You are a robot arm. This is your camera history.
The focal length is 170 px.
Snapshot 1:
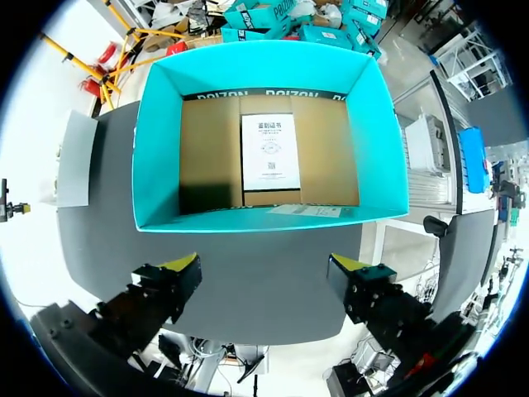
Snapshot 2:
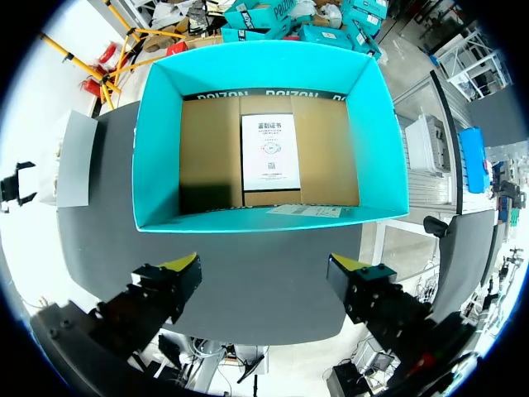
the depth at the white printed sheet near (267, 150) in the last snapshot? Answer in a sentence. The z-distance from the camera to the white printed sheet near (267, 150) in the last snapshot is 34.6 centimeters.
